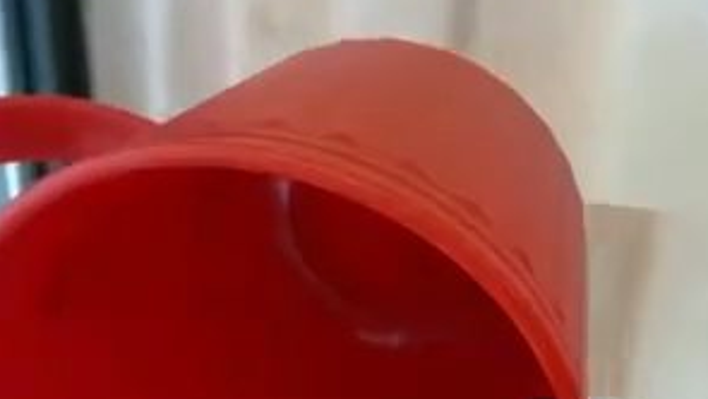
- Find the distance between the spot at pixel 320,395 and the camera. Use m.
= 0.154
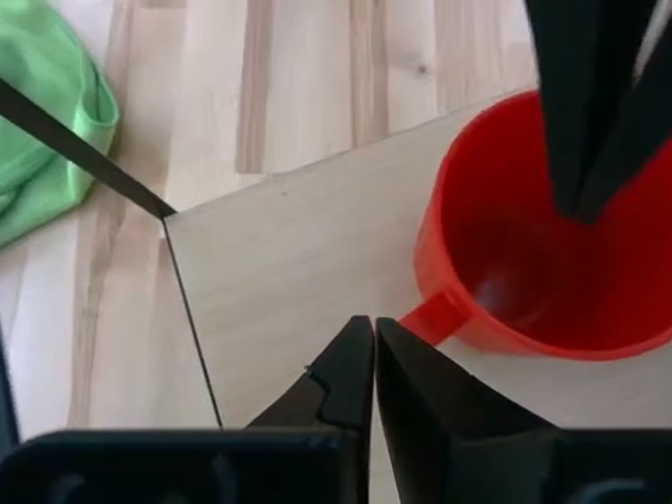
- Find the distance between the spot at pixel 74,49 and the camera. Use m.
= 0.306
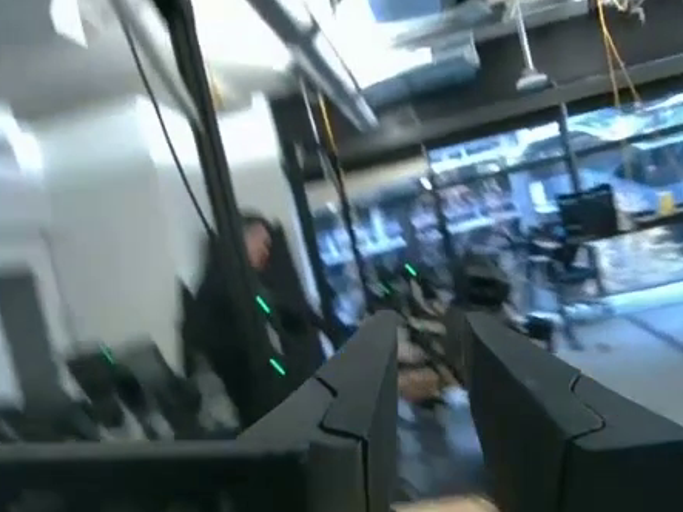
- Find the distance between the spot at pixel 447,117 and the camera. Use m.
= 4.552
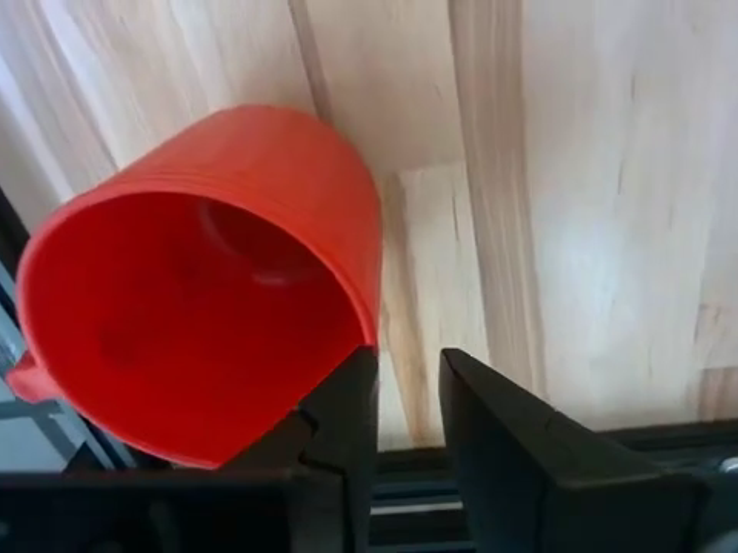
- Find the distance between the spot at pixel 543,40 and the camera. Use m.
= 0.164
